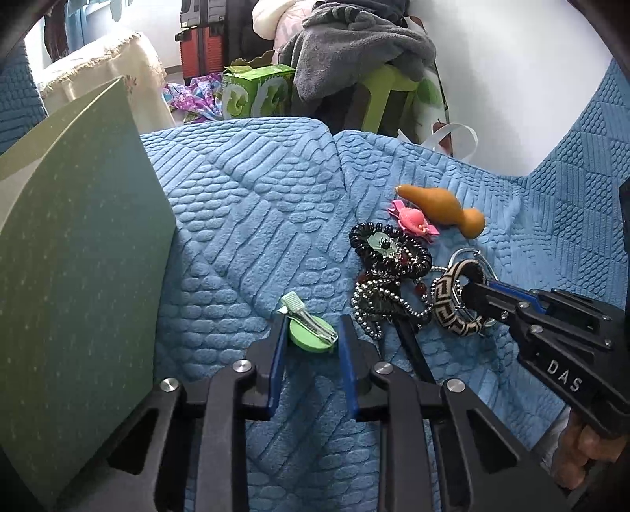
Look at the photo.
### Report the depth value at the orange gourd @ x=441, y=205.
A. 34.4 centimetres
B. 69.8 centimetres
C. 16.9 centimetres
C

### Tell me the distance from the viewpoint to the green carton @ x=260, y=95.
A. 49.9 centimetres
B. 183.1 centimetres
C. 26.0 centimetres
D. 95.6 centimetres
A

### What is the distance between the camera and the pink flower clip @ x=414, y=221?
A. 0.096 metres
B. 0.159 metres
B

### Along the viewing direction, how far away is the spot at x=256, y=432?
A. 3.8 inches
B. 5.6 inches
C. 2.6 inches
A

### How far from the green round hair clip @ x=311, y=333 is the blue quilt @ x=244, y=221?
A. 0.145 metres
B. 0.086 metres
B

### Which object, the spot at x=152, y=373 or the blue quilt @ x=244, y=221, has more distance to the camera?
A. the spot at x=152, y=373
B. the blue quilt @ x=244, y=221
B

